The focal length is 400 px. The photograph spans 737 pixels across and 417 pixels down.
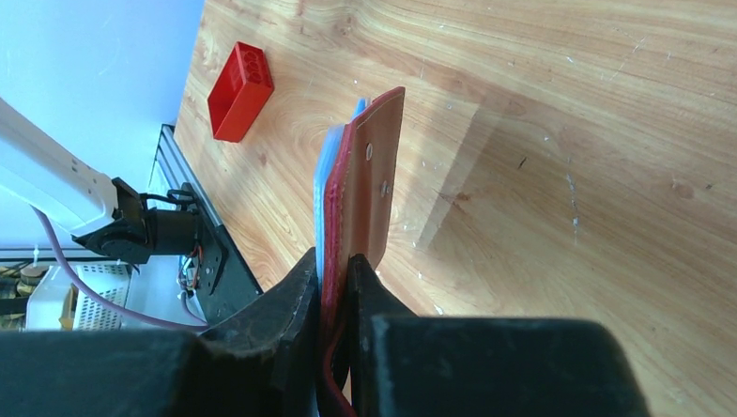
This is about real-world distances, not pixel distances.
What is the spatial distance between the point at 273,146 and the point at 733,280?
0.38m

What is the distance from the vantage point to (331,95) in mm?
357

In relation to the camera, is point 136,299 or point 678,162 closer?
point 678,162

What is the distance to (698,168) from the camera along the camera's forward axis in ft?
0.55

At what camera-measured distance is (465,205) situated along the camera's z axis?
247mm

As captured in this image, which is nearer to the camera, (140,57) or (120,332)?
(120,332)

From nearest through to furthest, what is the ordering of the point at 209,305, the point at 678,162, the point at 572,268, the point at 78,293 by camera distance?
the point at 678,162 → the point at 572,268 → the point at 209,305 → the point at 78,293

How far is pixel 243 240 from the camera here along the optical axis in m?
0.47

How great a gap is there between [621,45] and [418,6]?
0.475 ft

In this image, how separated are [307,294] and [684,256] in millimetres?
160

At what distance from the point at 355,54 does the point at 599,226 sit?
232 millimetres

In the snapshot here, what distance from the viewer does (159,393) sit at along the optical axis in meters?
0.03

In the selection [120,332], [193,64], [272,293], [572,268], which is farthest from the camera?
[193,64]

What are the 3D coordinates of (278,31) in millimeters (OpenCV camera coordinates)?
(-100, -196, 441)

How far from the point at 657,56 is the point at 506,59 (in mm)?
74

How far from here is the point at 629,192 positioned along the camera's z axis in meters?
0.18

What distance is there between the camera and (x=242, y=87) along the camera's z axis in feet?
1.39

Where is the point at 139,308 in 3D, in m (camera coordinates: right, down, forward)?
(-0.469, 0.205, 0.802)

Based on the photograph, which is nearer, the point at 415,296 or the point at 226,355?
the point at 226,355

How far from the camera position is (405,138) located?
0.29 meters

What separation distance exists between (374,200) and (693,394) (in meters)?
0.15

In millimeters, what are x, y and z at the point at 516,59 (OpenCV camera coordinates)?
(83, -84, 228)

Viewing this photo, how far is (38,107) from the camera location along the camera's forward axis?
2.087ft
